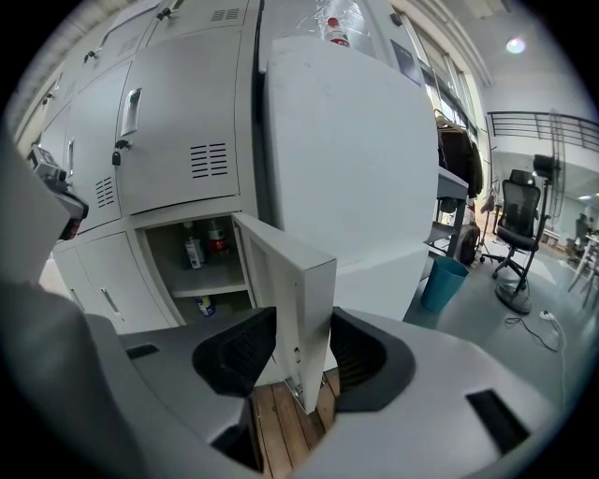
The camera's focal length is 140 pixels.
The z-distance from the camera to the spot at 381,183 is 27 cm.
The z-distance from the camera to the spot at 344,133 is 22 cm.
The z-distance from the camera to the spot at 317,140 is 21 cm.
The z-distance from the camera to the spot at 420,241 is 39 cm.
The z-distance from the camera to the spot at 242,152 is 23 cm.
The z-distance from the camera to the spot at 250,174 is 25 cm.
